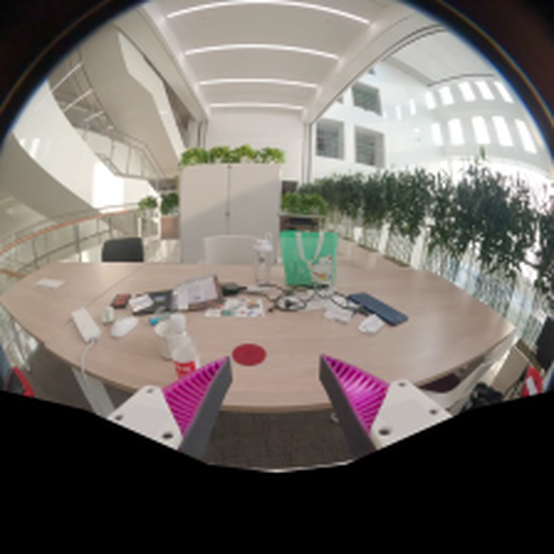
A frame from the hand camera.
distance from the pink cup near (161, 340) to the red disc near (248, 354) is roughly 222mm
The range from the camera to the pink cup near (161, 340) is 446mm.
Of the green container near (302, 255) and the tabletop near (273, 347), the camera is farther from the green container.
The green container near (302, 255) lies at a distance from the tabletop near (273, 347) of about 496mm.
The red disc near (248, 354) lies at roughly 524mm from the camera.
